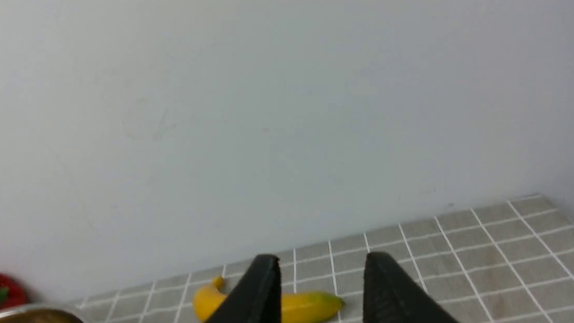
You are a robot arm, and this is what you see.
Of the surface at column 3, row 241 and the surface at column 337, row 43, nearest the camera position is the surface at column 337, row 43.
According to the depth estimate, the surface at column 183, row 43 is 0.532 meters from the camera.
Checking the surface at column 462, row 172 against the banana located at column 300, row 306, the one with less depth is the banana located at column 300, row 306.
